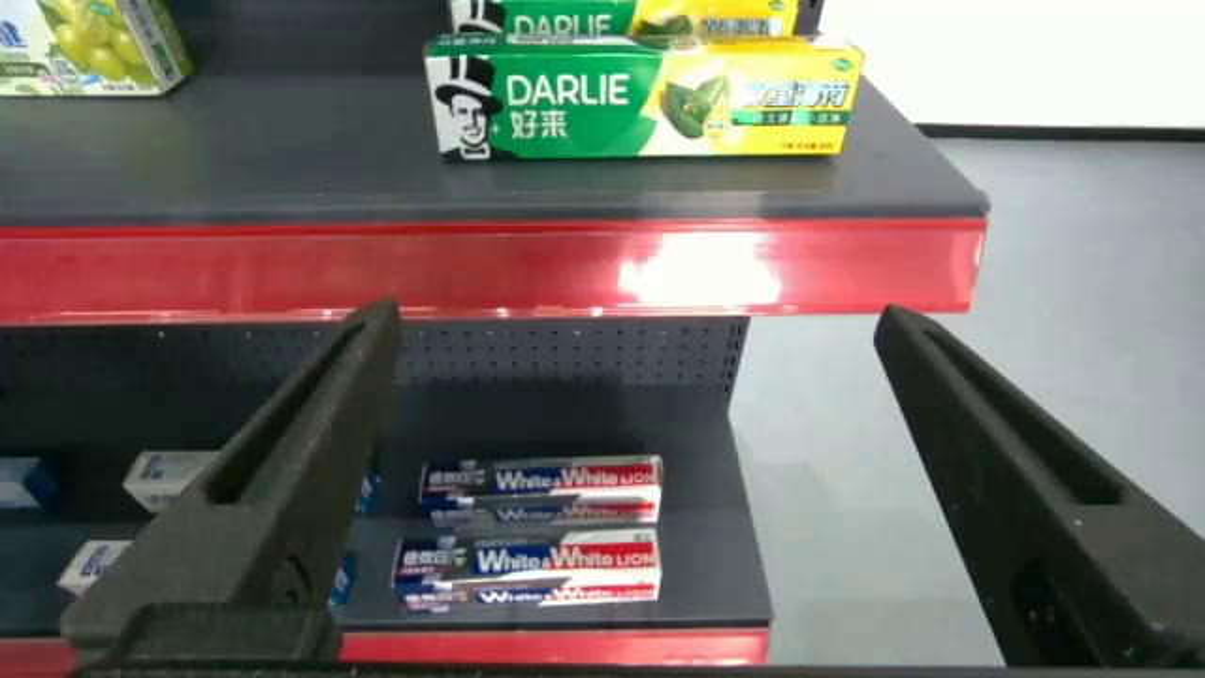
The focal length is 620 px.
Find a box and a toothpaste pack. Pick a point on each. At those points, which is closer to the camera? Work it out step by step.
Box: at (537, 96), depth ~ 26.9 cm
Toothpaste pack: at (578, 567), depth ~ 53.4 cm
Depths: 26.9 < 53.4
Answer: box
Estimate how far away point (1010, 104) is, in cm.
223.9
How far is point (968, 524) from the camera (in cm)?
9.2
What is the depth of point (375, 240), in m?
0.252
